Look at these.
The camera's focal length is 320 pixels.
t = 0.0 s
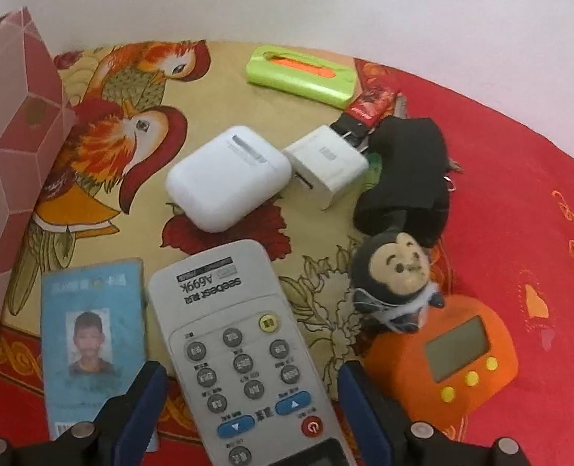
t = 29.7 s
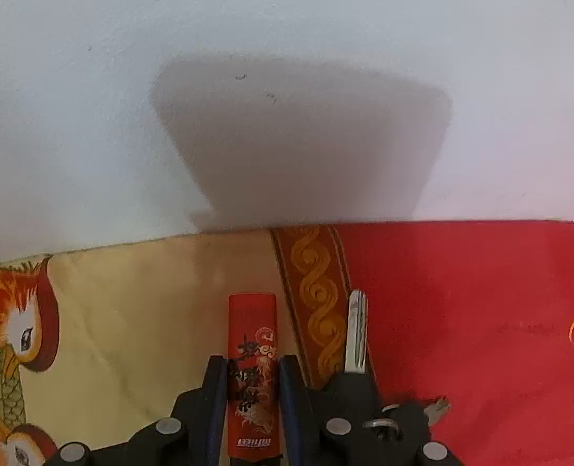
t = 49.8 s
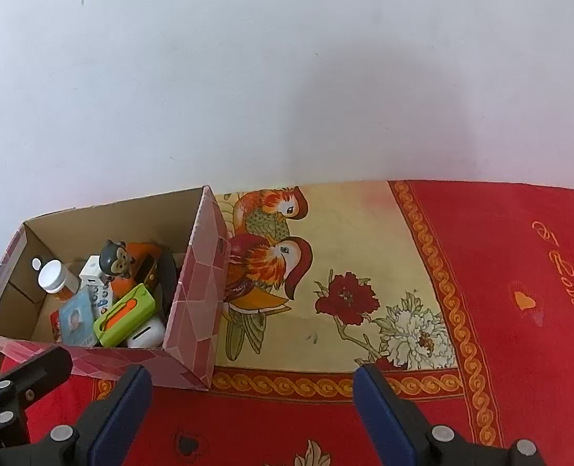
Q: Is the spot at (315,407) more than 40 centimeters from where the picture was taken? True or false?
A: false
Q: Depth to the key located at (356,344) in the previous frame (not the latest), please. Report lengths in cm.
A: 11.8 centimeters
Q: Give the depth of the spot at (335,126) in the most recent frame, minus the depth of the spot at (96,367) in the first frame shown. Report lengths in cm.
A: 24.7 centimeters
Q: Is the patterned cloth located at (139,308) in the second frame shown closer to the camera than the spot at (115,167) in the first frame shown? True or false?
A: true
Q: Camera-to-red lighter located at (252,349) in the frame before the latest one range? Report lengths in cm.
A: 10.8 centimeters
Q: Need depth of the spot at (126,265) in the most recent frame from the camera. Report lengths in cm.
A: 28.4 centimeters
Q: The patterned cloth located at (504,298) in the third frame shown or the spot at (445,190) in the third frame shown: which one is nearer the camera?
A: the patterned cloth located at (504,298) in the third frame shown
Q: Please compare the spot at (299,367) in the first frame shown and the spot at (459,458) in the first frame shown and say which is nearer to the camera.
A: the spot at (459,458) in the first frame shown
